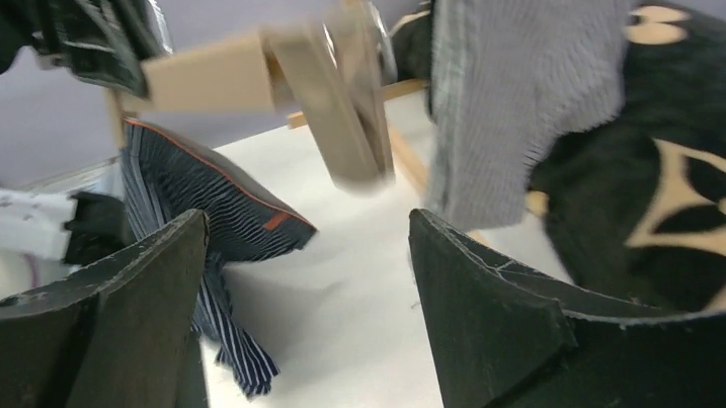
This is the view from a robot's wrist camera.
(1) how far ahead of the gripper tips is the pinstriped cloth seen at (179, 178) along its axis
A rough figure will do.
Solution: 12 cm.
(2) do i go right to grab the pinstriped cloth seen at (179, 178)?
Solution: No.
